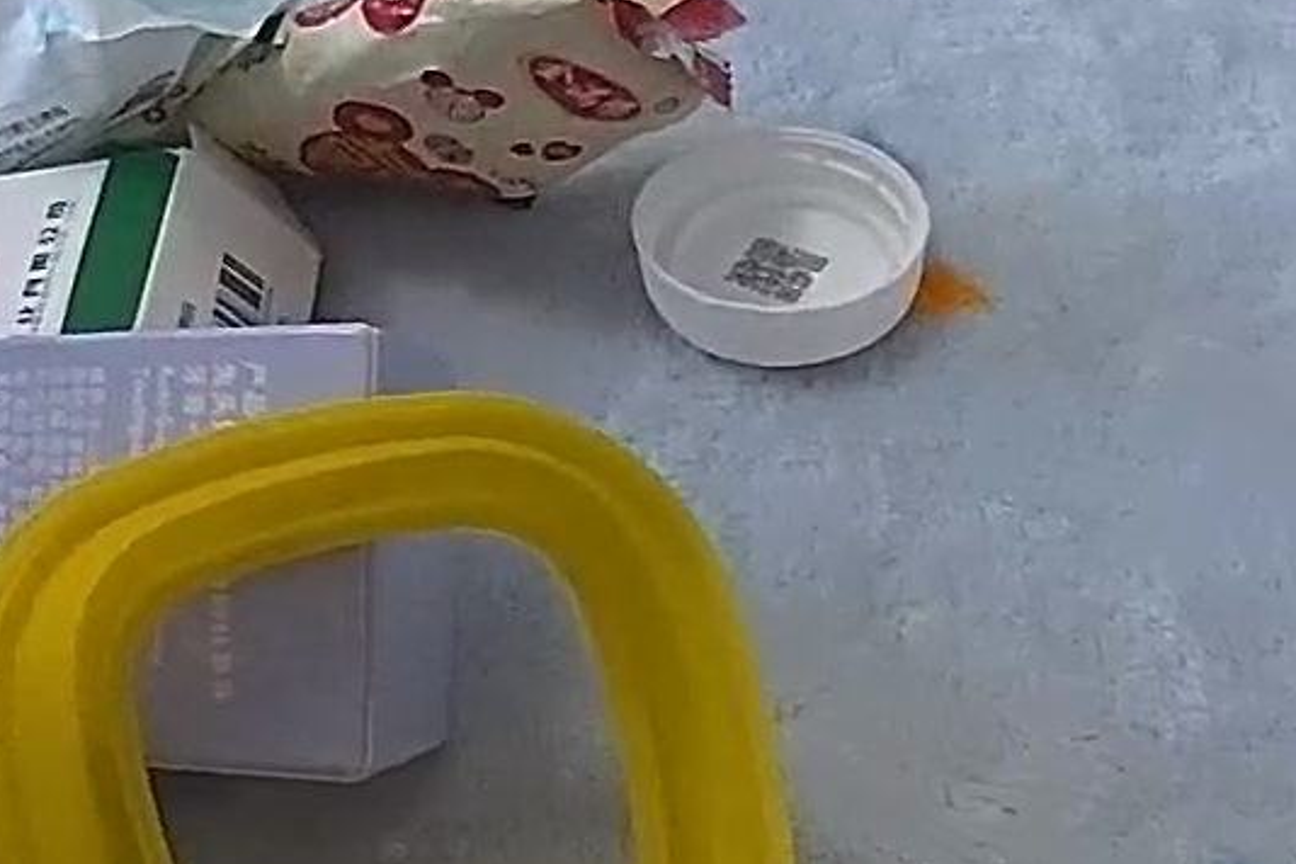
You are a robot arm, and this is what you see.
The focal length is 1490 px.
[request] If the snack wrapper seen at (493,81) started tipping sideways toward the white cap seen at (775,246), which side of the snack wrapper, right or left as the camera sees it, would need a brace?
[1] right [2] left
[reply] 1
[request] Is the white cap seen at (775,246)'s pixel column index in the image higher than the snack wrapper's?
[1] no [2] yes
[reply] 2
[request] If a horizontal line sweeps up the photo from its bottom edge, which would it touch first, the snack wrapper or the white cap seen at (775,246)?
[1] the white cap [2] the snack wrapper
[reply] 1
